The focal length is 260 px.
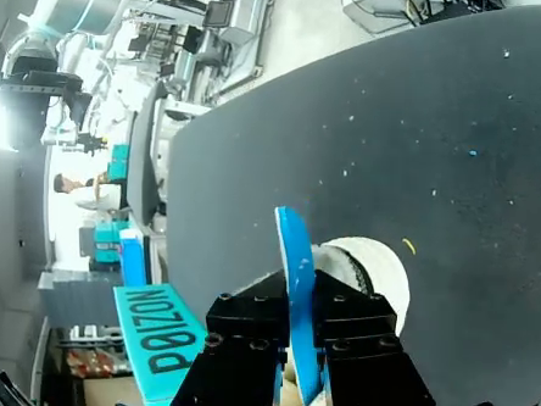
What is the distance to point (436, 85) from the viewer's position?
12.6cm

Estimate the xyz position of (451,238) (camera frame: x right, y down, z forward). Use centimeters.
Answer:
(10.5, 2.3, 12.3)

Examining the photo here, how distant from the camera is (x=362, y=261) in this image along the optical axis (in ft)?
0.460

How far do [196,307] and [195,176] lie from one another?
252 mm

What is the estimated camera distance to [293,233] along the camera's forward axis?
0.102 m

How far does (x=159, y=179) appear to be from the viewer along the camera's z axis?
1191 millimetres

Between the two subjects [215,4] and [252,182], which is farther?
[215,4]

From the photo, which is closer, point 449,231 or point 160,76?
point 449,231

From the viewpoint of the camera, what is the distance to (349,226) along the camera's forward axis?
0.610ft

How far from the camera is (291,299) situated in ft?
0.314

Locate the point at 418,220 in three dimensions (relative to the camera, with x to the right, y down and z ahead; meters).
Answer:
(0.091, 0.012, 0.141)

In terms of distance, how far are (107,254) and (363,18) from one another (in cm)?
204.4

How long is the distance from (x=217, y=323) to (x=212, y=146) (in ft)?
1.152

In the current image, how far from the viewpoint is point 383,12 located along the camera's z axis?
652 mm

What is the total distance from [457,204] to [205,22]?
191.6cm

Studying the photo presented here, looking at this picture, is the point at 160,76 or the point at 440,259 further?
the point at 160,76

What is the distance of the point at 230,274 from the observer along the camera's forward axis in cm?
33.9
